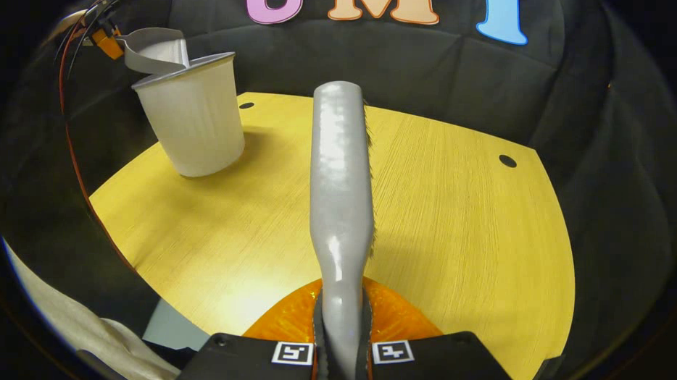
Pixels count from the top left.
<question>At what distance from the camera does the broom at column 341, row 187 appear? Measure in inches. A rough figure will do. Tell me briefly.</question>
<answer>4 inches, roughly.</answer>
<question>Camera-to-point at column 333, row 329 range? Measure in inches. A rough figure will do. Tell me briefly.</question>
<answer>3 inches or so.</answer>
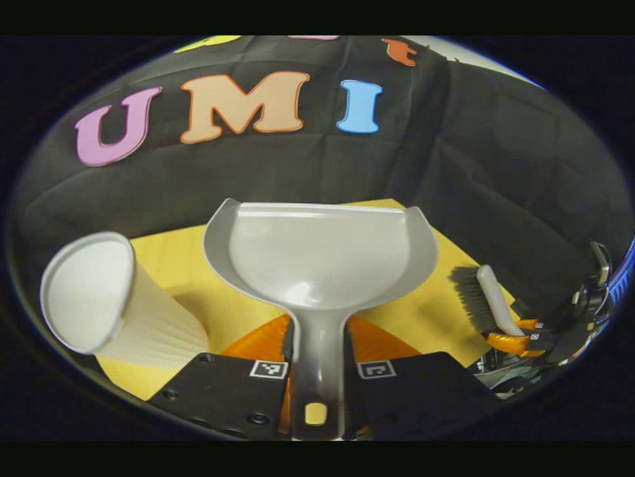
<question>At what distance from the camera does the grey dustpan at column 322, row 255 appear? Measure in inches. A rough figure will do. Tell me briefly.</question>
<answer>7 inches, roughly.</answer>
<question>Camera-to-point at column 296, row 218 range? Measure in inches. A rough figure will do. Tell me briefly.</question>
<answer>8 inches or so.</answer>
